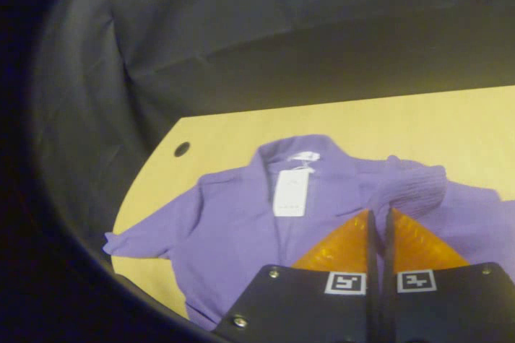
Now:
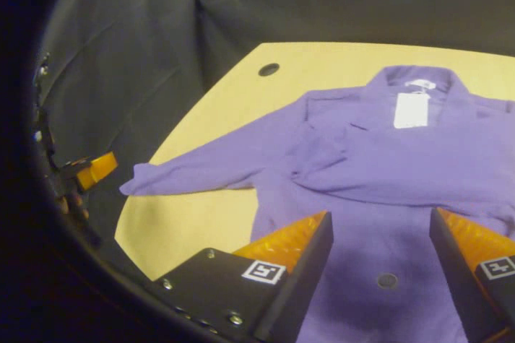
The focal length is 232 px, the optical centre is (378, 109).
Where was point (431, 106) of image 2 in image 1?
[313, 182]
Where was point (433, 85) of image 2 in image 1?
[316, 156]
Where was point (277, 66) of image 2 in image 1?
[188, 145]
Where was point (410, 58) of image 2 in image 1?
[301, 124]
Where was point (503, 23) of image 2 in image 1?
[400, 58]
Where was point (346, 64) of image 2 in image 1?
[243, 136]
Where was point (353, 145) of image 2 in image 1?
[235, 232]
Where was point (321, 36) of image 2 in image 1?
[226, 104]
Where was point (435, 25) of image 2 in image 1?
[325, 77]
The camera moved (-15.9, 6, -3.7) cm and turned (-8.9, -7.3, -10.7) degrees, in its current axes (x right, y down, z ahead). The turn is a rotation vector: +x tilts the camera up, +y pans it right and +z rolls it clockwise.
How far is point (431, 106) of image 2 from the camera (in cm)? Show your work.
Same point in image 1: (313, 182)
Lens distortion: too large to triangulate
Depth ≈ 37.2 cm
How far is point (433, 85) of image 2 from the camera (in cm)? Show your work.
Same point in image 1: (316, 156)
Lens distortion: too large to triangulate
Depth ≈ 40.8 cm
